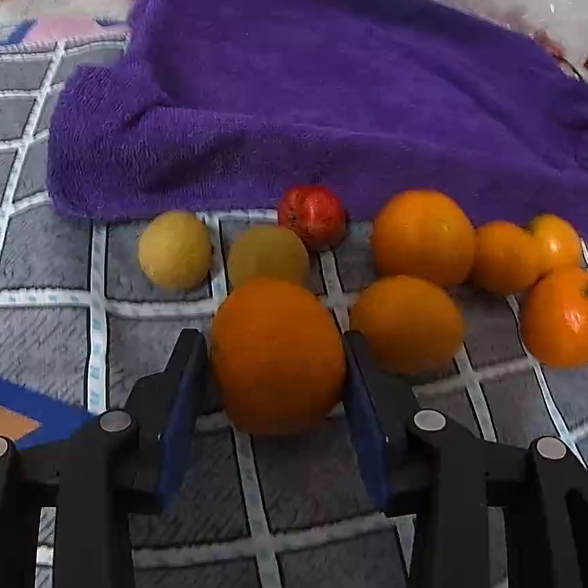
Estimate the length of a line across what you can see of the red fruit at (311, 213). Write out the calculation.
Actual size ~ 2.7 cm
Edge pixels: (286, 192), (343, 239)
Size in pixels = sqrt((343 - 286)**2 + (239 - 192)**2) = 74 px
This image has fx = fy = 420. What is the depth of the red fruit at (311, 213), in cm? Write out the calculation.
Distance from the camera = focal length * actual size / size in pixels = 420 * 2.7 / 74 = 15.3 cm
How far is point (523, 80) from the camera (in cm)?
29.8
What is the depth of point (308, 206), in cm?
14.4
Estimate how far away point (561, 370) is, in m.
0.144
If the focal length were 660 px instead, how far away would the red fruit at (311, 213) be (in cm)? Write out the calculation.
Distance from the camera = focal length * actual size / size in pixels = 660 * 2.7 / 74 = 24.1 cm
